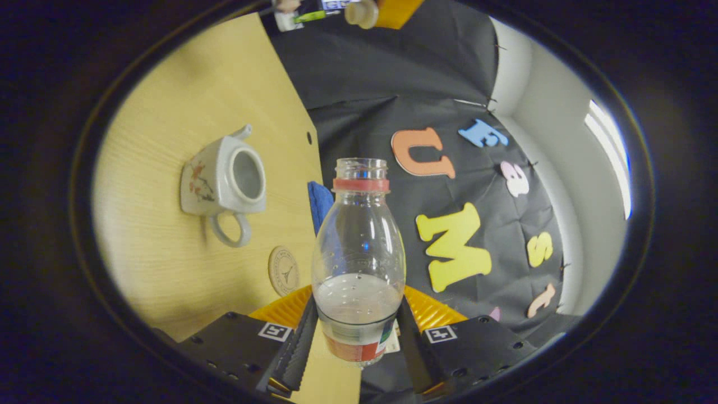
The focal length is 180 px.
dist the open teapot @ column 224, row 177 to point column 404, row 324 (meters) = 0.16
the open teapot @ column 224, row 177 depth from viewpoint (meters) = 0.09
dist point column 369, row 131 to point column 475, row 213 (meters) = 0.69
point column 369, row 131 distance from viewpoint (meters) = 0.86
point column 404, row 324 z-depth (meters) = 0.09
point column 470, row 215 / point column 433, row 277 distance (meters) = 0.36
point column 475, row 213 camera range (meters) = 0.71
